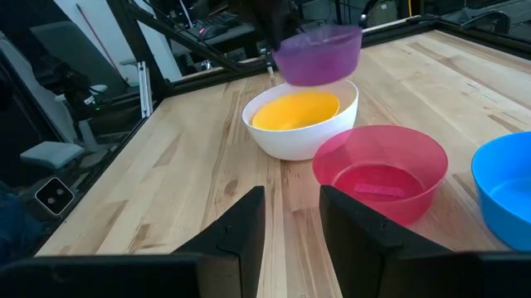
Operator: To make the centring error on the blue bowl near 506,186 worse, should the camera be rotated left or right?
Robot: left
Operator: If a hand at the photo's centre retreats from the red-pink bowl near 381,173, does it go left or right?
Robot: left
